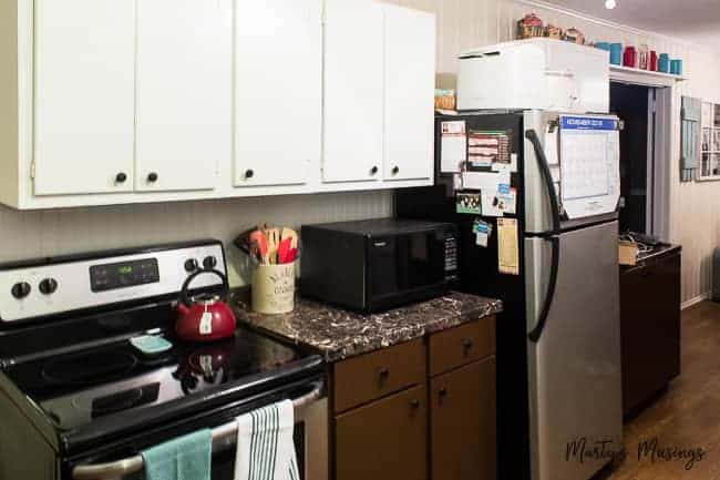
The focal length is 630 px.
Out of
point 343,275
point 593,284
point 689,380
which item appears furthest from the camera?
point 689,380

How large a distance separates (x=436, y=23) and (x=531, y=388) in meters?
1.75

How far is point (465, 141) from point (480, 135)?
0.23ft

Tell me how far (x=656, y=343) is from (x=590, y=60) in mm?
1634

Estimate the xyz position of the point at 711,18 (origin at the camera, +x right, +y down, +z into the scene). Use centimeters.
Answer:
(244, -153, 438)

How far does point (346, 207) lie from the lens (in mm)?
2758

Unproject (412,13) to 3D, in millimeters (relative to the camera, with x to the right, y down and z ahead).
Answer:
(206, -884, 2477)

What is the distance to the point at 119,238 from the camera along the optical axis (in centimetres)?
206

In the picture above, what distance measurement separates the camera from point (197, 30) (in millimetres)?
1844

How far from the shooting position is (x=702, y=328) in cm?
511

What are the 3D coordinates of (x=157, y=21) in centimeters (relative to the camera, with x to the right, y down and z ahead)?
(-56, -61, 176)

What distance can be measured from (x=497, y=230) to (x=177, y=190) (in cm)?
123

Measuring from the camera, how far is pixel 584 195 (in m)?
2.57

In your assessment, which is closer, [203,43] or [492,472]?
[203,43]

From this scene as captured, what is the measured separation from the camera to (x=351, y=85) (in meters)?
2.29

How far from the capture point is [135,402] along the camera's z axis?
1.48m

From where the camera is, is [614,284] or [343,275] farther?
[614,284]

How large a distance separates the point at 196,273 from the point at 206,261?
21 centimetres

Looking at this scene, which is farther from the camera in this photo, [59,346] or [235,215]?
[235,215]

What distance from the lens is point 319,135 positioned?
2199 mm

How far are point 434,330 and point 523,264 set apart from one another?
19.2 inches

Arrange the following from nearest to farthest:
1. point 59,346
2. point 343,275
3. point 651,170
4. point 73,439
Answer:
point 73,439, point 59,346, point 343,275, point 651,170

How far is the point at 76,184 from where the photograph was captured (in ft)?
5.41
